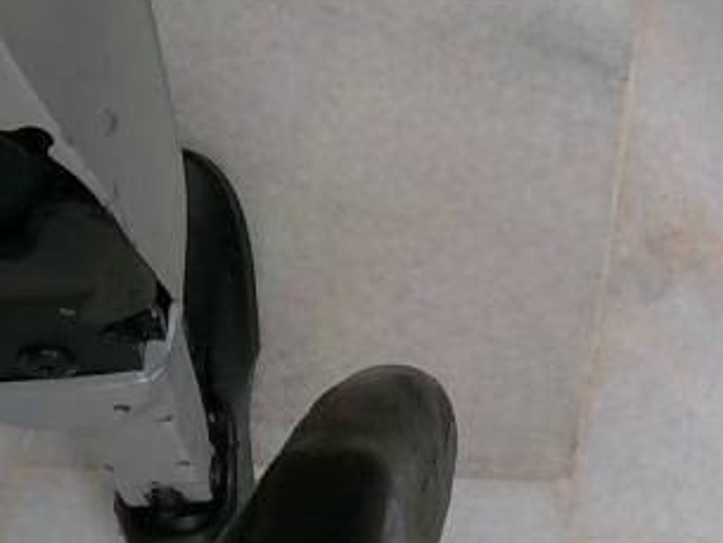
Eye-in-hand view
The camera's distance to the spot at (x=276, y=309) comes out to 51.2 cm.
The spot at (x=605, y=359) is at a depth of 51.5 cm.
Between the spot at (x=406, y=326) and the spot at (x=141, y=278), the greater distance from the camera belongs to the spot at (x=406, y=326).
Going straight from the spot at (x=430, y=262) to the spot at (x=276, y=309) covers 8.6 cm.
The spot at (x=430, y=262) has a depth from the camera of 51.3 cm.
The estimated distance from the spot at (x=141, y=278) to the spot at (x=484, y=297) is 29.9 cm.
